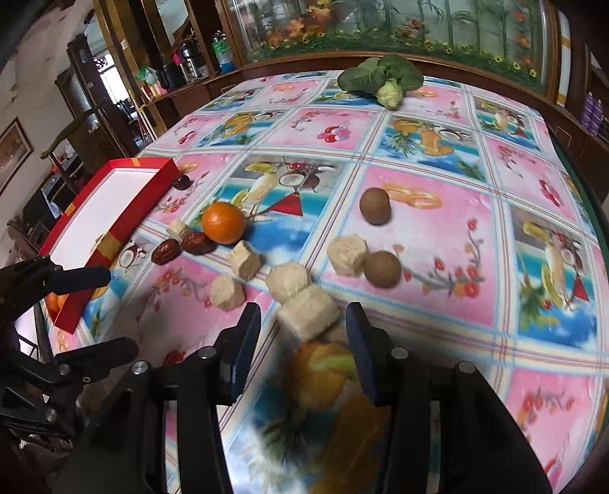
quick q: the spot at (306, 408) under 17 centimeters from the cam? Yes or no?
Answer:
Yes
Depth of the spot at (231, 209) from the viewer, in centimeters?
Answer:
The camera is 17 centimeters from the spot at (231, 209).
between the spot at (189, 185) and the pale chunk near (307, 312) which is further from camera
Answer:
I think the spot at (189, 185).
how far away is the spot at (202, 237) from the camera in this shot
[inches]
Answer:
7 inches, roughly.
